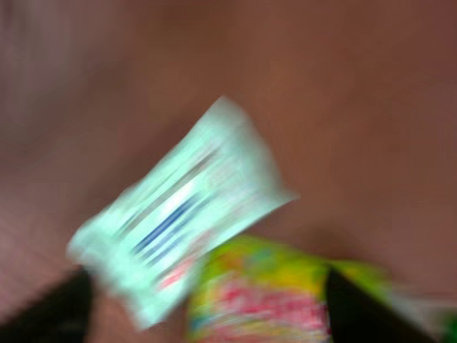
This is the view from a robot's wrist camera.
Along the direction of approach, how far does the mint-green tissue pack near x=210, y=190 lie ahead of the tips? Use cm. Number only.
12

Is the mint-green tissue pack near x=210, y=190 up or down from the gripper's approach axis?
down

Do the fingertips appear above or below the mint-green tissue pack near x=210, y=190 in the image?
below

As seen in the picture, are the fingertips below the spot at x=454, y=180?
yes

